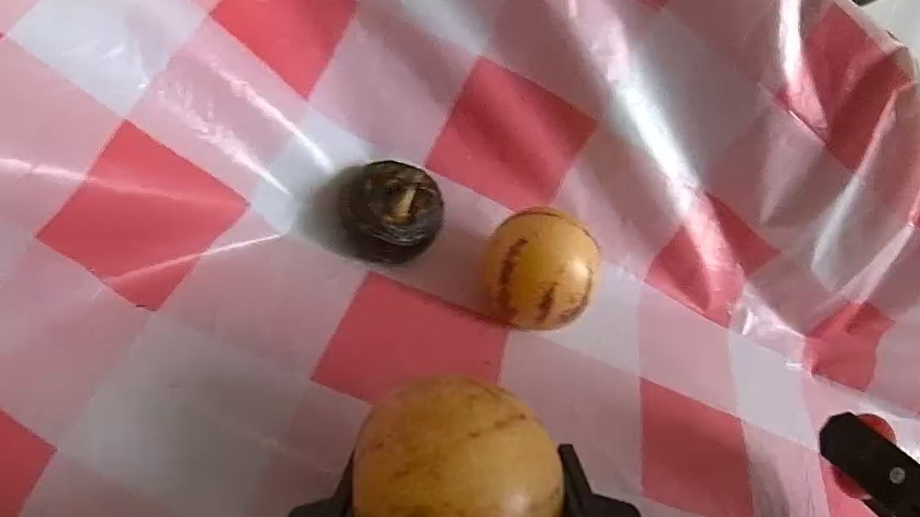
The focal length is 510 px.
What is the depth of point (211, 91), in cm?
14.7
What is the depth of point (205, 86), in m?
0.145
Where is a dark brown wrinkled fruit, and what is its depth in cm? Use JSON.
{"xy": [391, 207], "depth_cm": 17.5}
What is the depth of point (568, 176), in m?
0.209
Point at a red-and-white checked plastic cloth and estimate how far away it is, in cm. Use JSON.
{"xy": [96, 49], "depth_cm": 11.1}
